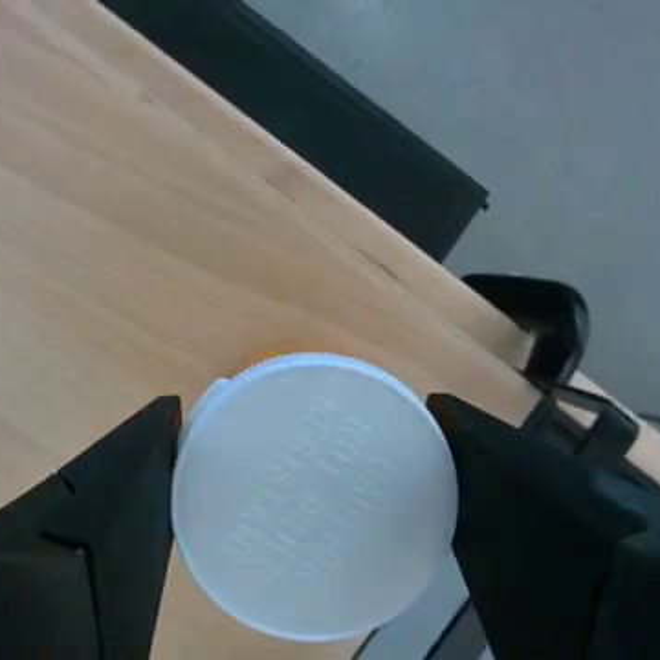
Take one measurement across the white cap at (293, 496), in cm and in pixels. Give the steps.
True size ≈ 4.2 cm
Endpoints: (171, 496), (457, 496)
Size in the image = 457 - 171 = 286 px
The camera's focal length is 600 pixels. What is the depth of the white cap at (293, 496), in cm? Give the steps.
Distance from the camera = focal length * true size / size in the image = 600 * 4.2 / 286 = 8.8 cm
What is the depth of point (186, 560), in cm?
8.6
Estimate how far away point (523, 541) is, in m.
0.076
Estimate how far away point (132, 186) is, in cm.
14.5
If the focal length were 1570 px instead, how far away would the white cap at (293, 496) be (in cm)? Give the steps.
Distance from the camera = focal length * true size / size in the image = 1570 * 4.2 / 286 = 23.1 cm
